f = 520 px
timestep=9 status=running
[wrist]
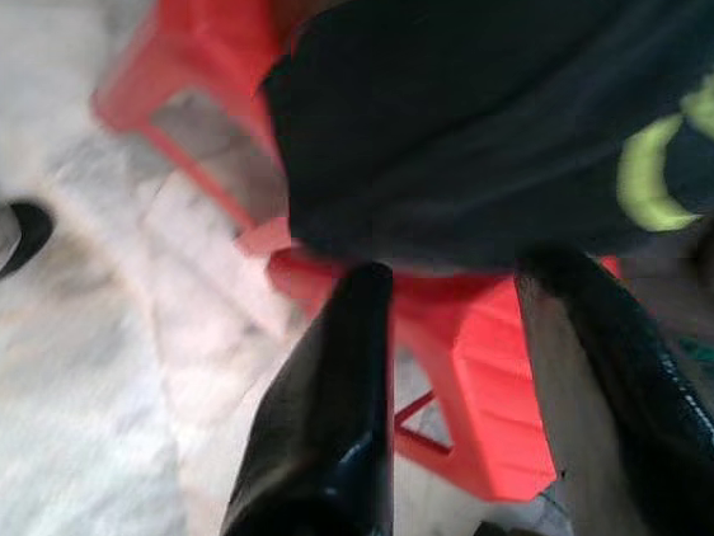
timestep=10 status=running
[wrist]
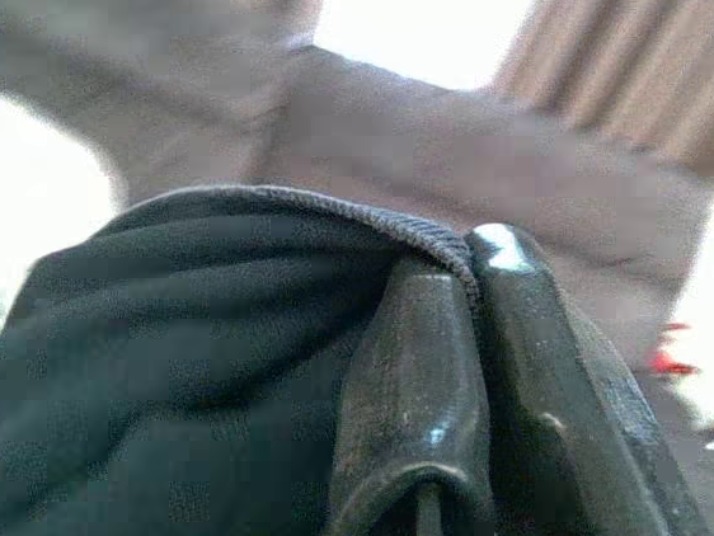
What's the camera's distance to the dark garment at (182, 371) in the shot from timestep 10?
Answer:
87 mm
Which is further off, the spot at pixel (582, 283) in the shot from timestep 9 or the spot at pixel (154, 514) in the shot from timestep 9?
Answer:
the spot at pixel (154, 514) in the shot from timestep 9
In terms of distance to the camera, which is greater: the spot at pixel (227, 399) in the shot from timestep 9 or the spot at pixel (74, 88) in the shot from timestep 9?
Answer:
the spot at pixel (227, 399) in the shot from timestep 9
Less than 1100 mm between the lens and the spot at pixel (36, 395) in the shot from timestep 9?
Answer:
yes
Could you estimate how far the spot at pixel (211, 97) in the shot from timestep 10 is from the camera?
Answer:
850 mm
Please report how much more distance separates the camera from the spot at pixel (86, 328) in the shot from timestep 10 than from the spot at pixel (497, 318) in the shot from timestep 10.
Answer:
29 mm
